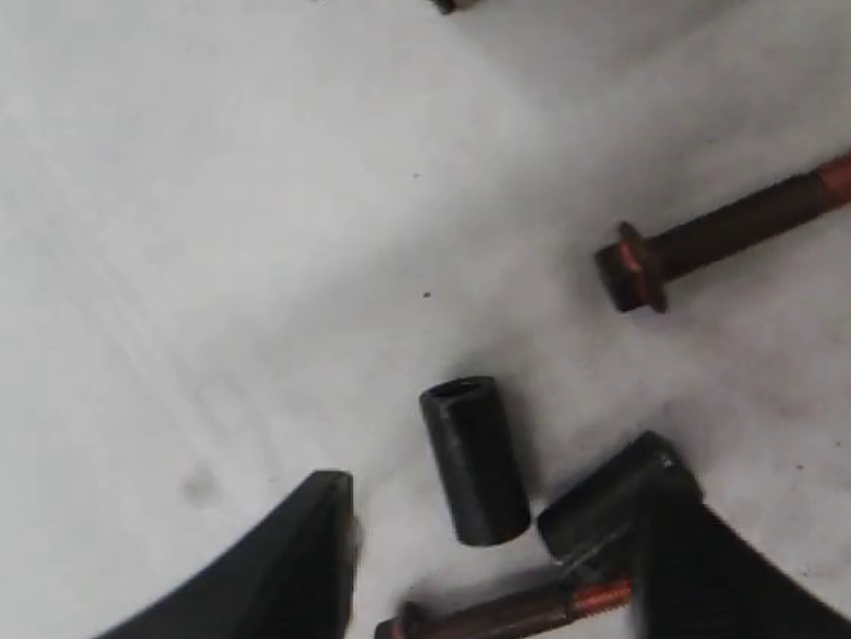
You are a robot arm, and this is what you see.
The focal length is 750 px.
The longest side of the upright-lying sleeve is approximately 3.7 centimeters.
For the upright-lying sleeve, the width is 1.8 centimeters.
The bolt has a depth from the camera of 17.6 centimeters.
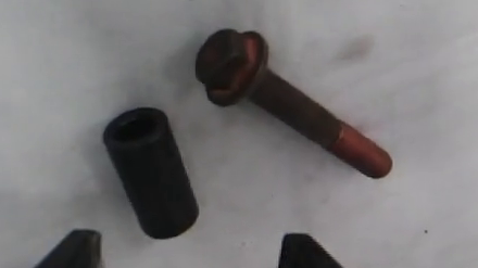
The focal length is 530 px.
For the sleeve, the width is 1.7 centimeters.
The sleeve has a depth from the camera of 13.9 centimeters.
